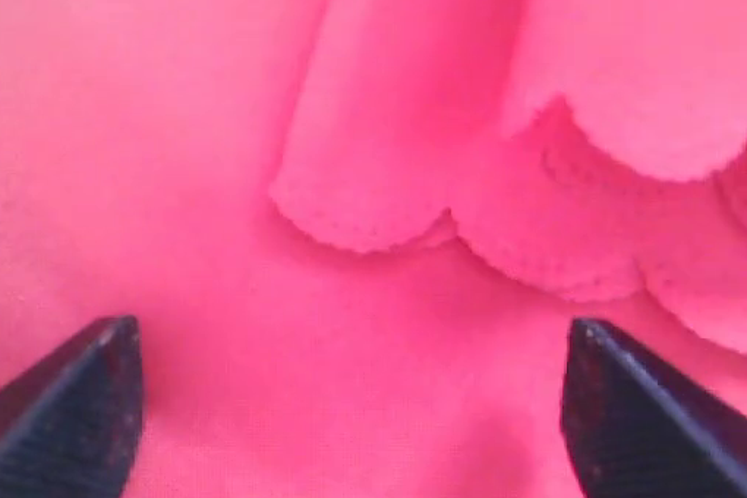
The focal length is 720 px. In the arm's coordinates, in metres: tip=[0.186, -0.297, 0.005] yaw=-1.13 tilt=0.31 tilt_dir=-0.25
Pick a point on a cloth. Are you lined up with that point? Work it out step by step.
Cloth: pixel (350, 120)
Going straight down, the gripper lands at: (348, 349)
Offset right in the image ≈ 0.000 m
Offset up in the image ≈ 0.041 m
Image right, in the arm's axes = (cos(yaw), sin(yaw)) = (cos(-1.13), sin(-1.13)) = (0.427, -0.904)
Image up, in the arm's axes = (-sin(yaw), cos(yaw)) = (0.904, 0.427)
Move = offset right * image right + offset up * image up = 0.000 * (0.427, -0.904) + 0.041 * (0.904, 0.427) = (0.037, 0.018) m
New position = tip + move = (0.186, -0.297) + (0.037, 0.018) = (0.223, -0.279) m
Length of the move = sqrt(0.037^2 + 0.018^2) = 0.041 m
Lined up (within 0.02 m)? 0.041 >= 0.02, so no
